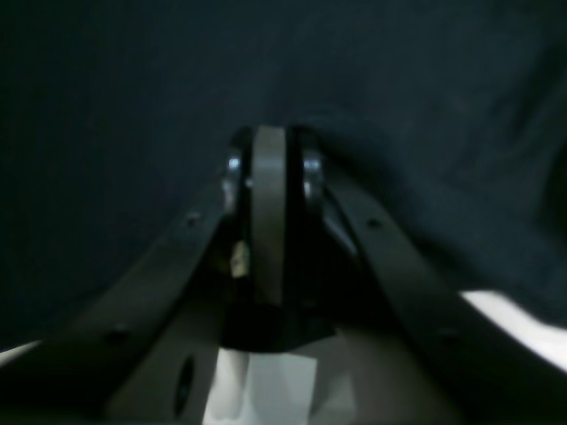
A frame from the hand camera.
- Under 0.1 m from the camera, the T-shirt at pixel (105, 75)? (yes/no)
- No
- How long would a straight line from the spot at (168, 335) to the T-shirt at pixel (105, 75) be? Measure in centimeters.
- 24.6 cm
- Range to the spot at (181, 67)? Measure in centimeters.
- 23.2 cm
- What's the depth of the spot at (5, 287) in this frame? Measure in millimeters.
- 291 mm
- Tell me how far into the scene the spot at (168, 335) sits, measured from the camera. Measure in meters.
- 0.061 m
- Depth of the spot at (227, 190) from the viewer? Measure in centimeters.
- 9.3 cm
